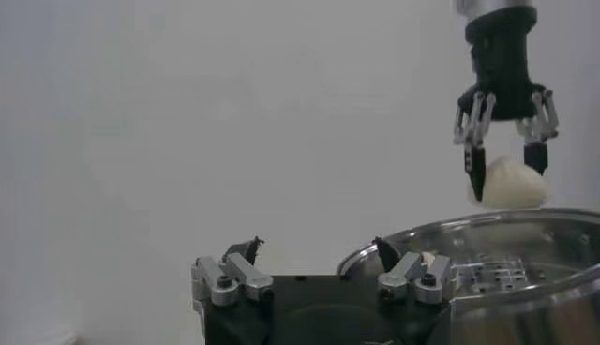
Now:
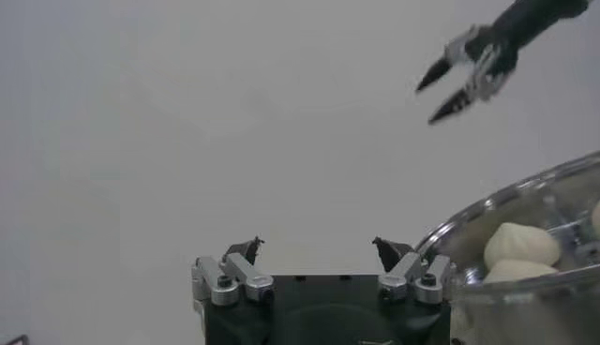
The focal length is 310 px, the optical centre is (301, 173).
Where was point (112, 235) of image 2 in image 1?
[65, 182]
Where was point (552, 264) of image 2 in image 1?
hidden
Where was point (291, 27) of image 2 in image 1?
[288, 27]
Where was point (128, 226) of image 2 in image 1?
[84, 176]
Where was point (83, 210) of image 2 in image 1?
[39, 150]
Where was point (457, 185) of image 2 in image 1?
[400, 209]
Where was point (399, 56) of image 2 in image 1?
[380, 82]
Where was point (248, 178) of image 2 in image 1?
[214, 158]
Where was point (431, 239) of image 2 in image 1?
[360, 253]
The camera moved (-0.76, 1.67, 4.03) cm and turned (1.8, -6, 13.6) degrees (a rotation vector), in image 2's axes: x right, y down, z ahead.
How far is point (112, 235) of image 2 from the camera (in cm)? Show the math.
Same point in image 1: (65, 182)
Lens distortion: small
Without the rotation = (65, 182) rotated by (-1.8, 6, -13.6) degrees = (121, 239)
Disparity in x = 121 - 112 = 9 px, too small to triangulate
Depth: about 70.0 cm
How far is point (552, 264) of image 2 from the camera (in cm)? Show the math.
Same point in image 1: hidden, so can't triangulate
Depth: about 33.9 cm
